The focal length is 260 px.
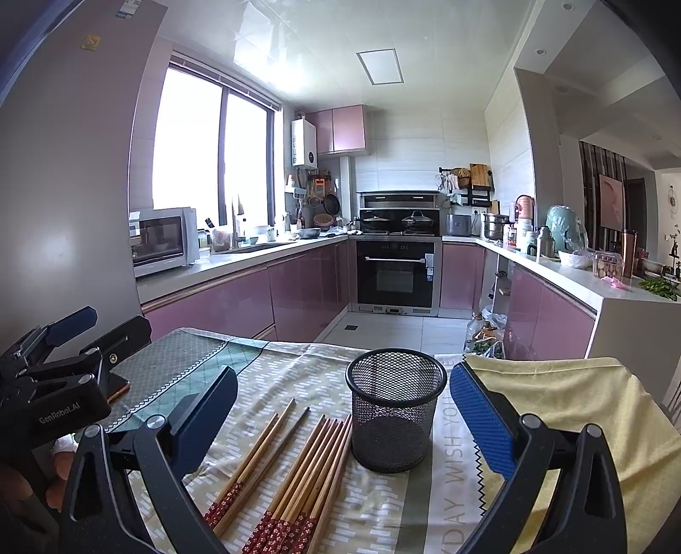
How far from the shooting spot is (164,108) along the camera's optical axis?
3.333 feet

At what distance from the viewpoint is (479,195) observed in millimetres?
2429

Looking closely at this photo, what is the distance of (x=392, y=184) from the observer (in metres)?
2.73

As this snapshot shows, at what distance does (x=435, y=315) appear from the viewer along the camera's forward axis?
8.046ft

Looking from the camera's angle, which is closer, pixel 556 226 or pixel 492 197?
pixel 556 226

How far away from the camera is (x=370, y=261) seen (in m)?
2.51

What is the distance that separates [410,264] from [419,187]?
0.96m

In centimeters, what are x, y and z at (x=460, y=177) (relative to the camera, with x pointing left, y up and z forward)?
(-128.0, 126.6, 241.7)

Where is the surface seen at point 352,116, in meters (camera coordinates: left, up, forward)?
(-0.109, 1.956, 2.393)

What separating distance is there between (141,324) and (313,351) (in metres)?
0.33

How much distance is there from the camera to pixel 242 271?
1085mm

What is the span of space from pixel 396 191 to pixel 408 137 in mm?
695

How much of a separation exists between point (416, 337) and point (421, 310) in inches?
19.33

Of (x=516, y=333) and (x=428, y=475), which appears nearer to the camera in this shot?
(x=428, y=475)

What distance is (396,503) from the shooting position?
0.560 ft

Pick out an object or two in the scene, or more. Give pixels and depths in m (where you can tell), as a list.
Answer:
- patterned tablecloth (272,375): 0.381 m
- yellow cloth (566,404)
- oven (395,272): 2.471 m

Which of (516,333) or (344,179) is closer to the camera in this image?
(516,333)

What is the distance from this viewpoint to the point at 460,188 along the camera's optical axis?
2461 mm
